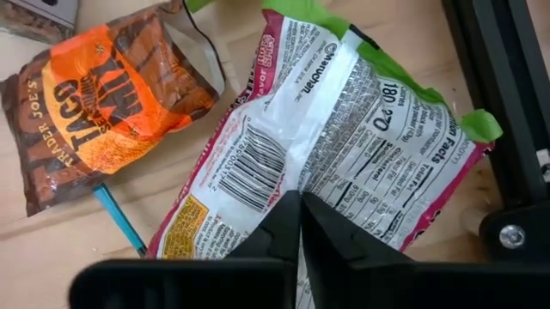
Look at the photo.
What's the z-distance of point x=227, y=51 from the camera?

Approx. 14.5cm.

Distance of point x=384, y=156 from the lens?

Approx. 10.9cm.

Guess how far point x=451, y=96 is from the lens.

Approx. 13.7cm.

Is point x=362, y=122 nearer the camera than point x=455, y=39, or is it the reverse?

Point x=362, y=122.

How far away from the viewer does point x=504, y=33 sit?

Approx. 11.8cm.

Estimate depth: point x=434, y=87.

Approx. 13.8cm.

